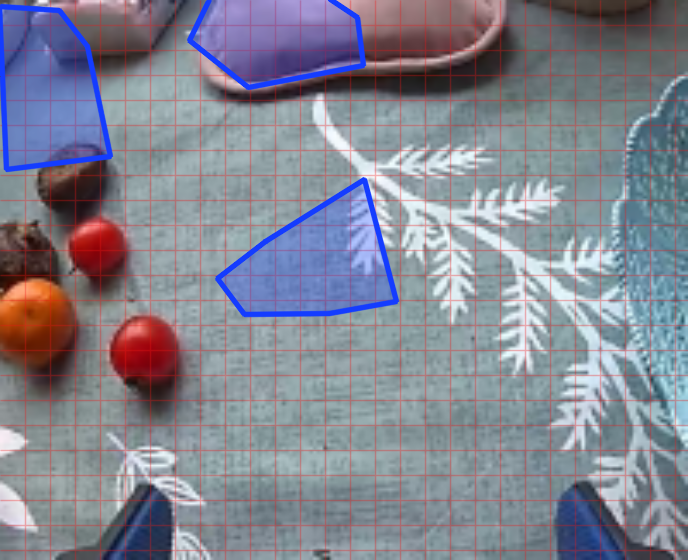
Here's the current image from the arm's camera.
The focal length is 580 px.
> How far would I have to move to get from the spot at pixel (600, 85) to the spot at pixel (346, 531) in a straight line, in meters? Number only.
0.244
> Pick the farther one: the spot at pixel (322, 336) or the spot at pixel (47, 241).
spot at pixel (47, 241)
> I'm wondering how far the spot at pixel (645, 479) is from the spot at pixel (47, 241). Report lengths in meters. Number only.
0.292
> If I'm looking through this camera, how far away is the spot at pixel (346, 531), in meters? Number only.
0.195
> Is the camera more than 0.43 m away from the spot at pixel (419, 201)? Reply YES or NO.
NO
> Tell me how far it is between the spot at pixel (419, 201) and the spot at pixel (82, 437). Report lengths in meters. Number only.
0.182
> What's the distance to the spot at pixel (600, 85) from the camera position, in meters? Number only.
0.269
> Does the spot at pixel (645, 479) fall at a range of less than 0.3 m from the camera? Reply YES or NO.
YES
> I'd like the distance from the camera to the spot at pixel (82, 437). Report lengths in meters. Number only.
0.233
